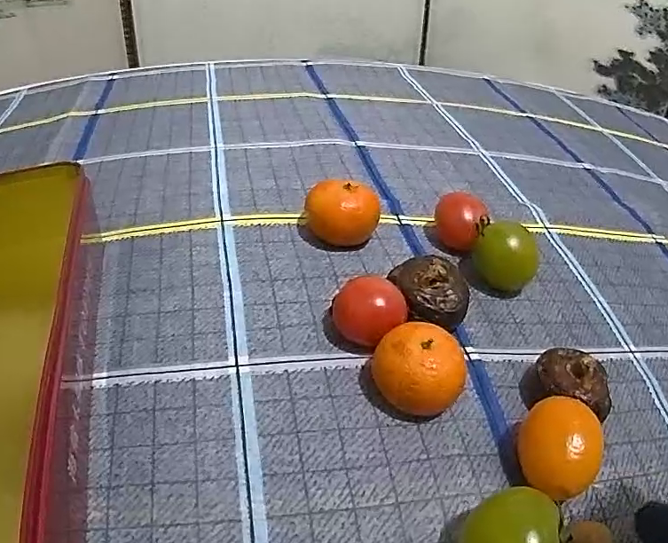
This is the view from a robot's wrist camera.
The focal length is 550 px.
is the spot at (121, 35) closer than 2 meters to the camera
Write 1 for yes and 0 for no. 1
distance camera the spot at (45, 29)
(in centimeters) Depth: 82.6 centimeters.
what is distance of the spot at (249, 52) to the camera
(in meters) 0.876 meters from the camera.
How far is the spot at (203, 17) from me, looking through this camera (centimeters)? The depth is 82.2 centimeters.
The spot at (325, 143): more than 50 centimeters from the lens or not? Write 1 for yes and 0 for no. 0
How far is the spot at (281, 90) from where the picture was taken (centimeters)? Close to 49.5 centimeters.
